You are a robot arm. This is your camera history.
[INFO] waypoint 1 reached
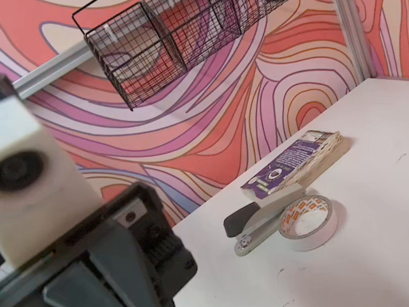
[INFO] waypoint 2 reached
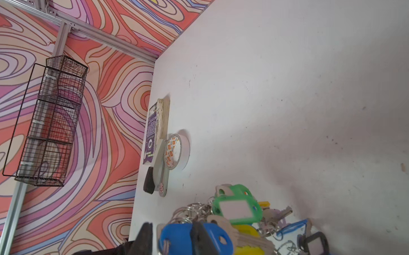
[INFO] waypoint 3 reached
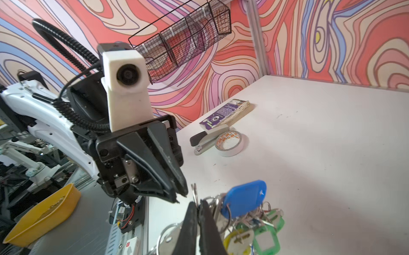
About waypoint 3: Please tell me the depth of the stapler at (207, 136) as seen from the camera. About 50.2 centimeters.
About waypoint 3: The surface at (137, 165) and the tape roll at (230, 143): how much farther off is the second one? Depth difference is 32.1 centimeters.
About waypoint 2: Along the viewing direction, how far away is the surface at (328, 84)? The depth is 27.1 centimeters.
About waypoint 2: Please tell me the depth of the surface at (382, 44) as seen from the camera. Roughly 24.1 centimeters from the viewpoint.
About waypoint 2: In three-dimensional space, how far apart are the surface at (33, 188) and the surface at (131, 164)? Straight line: 33.5 centimeters.
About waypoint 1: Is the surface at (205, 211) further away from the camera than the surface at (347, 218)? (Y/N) Y.
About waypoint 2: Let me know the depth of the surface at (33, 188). Somewhere near 53.4 centimeters.
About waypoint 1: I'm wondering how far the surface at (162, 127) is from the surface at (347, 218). Around 44.6 centimeters.
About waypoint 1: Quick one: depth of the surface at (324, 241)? The surface at (324, 241) sits about 43.4 centimeters away.
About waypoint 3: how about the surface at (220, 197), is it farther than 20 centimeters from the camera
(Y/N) N.
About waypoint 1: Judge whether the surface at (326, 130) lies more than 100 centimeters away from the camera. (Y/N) N.
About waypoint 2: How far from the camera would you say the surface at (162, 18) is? Somewhere near 64.5 centimeters.
